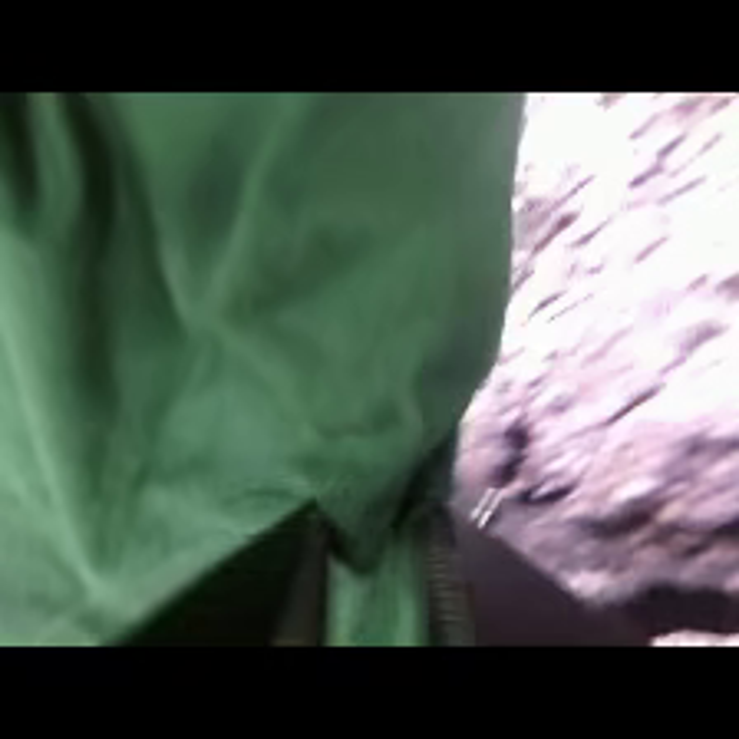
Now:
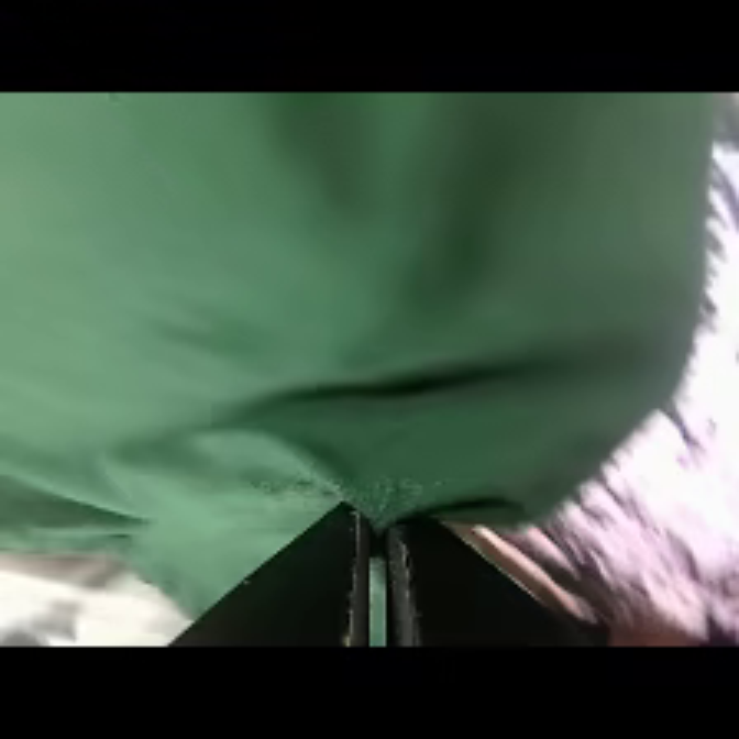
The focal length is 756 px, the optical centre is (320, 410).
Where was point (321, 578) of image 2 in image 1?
on the gripper
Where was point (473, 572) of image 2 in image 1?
on the gripper
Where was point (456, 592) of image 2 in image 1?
on the gripper
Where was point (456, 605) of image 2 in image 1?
on the gripper
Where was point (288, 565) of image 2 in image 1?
on the gripper
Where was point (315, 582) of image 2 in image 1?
on the gripper
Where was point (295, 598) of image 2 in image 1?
on the gripper
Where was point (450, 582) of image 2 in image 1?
on the gripper
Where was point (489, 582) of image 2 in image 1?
on the gripper
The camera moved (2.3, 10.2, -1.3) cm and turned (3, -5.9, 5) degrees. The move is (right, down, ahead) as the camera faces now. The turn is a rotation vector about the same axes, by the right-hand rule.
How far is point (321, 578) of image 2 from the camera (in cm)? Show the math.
In image 1: it moves with the camera, so can't triangulate
Depth by eye: about 12.4 cm
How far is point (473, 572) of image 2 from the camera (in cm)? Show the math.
In image 1: it moves with the camera, so can't triangulate
Depth by eye: about 12.7 cm
